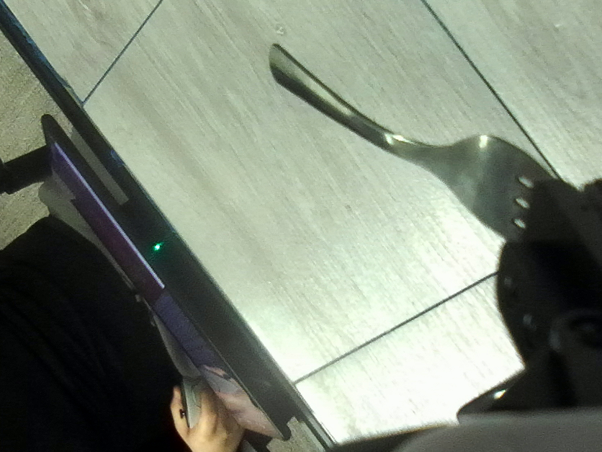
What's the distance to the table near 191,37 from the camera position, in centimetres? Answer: Depth: 59.2 cm.
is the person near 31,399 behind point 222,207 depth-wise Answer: yes
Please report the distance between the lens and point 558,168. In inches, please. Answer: Looks like 19.2 in.
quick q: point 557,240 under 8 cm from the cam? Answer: no
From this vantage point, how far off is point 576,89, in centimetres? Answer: Close to 46.3 cm.
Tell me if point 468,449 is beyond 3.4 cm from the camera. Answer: yes
